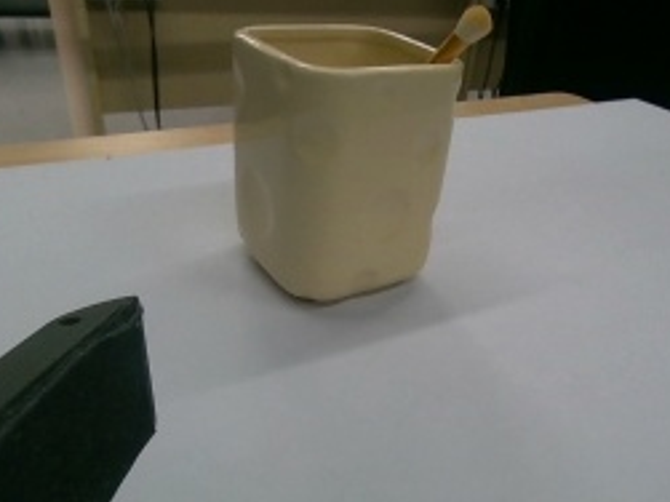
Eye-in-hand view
To reach the cup located at column 345, row 156, which way would the stick located at column 465, row 33 need to slide across the image, right or left?
[A] right [B] left

[B]

in the picture, is the stick located at column 465, row 33 down or up relative to the cup located at column 345, row 156?
[A] down [B] up

[B]

Is the cup located at column 345, row 156 narrow enough for a 20 cm grip?
[A] Yes [B] No

[A]

